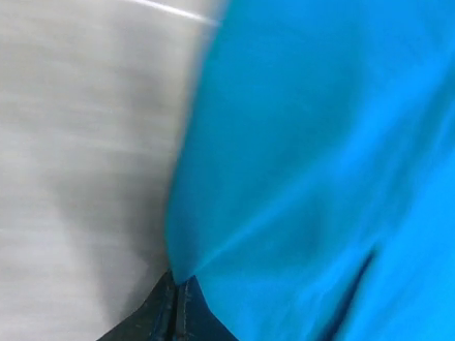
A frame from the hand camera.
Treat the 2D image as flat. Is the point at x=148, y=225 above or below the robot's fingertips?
Above.
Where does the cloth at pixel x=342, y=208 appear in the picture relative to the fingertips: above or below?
Above.
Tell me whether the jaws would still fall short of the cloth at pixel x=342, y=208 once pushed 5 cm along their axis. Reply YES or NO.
NO.
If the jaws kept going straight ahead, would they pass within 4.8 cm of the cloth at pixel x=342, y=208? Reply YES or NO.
NO.
